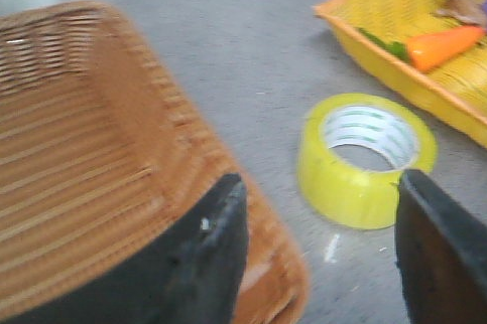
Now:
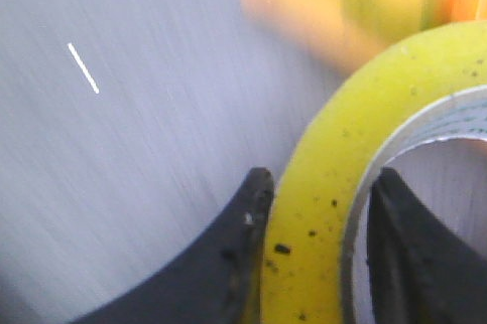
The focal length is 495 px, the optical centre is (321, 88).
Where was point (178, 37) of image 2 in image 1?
[267, 33]
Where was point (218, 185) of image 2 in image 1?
[275, 95]
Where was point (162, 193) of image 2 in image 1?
[247, 91]
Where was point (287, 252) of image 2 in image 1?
moved
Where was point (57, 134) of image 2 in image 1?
[199, 56]
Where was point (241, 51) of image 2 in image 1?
[298, 47]
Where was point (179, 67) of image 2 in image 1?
[265, 45]
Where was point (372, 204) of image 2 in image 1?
on the gripper
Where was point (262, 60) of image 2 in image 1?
[308, 53]
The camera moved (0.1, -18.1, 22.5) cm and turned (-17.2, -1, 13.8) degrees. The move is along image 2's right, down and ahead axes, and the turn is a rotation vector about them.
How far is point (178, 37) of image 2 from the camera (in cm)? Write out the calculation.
Match in image 1: (267, 33)
Lens distortion: small
Corrected for the turn = (267, 33) rotated by (17.2, 1, -13.8) degrees = (241, -111)
Parallax in y = -111 − 37 = -148 px
Pixels from centre = -111 − 88 = -199 px
Depth = (focal length × move down − pixels from centre × move ahead) ÷ parallax = (495 × (-18.1) − (-199) × 22.5) ÷ (-148) = (-8959.5 − (-4477.5)) ÷ (-148) = -4482 ÷ (-148) = 30.3 cm
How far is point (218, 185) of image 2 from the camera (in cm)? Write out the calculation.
Match in image 1: (275, 95)
Lens distortion: small
Corrected for the turn = (275, 95) rotated by (17.2, 1, -13.8) degrees = (267, -46)
Parallax in y = -46 − 185 = -231 px
Pixels from centre = -46 − 88 = -134 px
Depth = (focal length × move down − pixels from centre × move ahead) ÷ parallax = (495 × (-18.1) − (-134) × 22.5) ÷ (-231) = (-8959.5 − (-3015)) ÷ (-231) = -5944.5 ÷ (-231) = 25.7 cm
